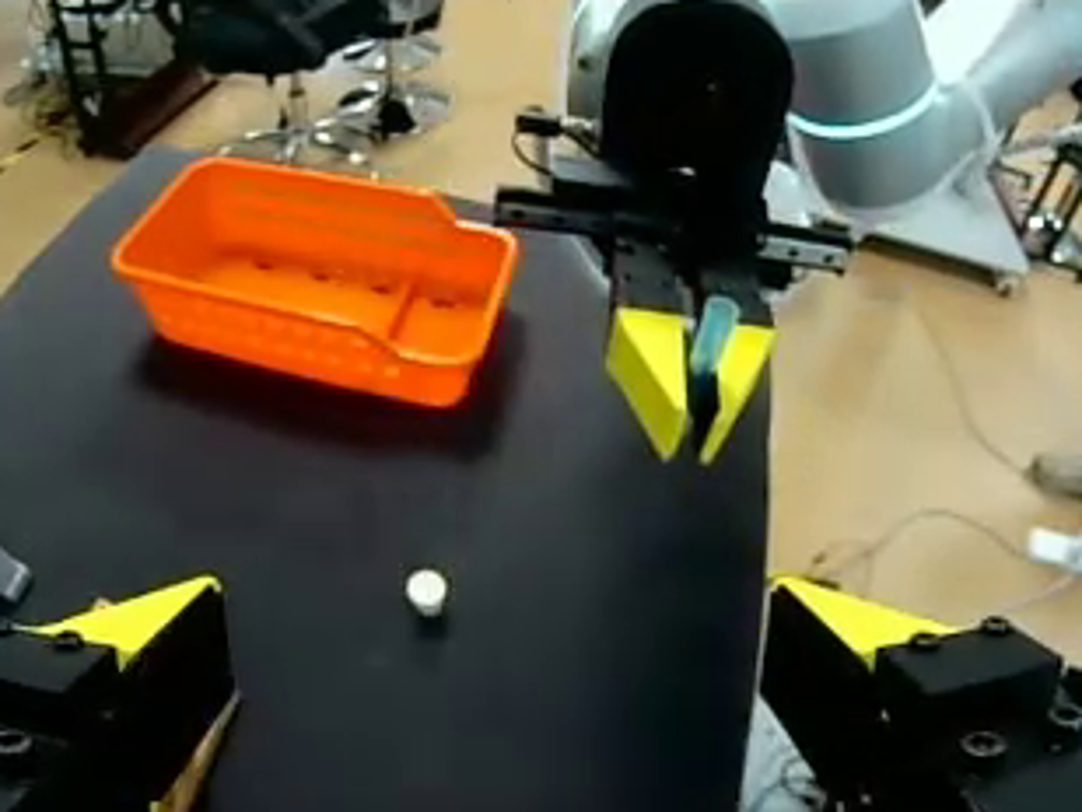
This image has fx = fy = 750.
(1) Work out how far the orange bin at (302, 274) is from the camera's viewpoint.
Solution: Depth: 63.8 cm.
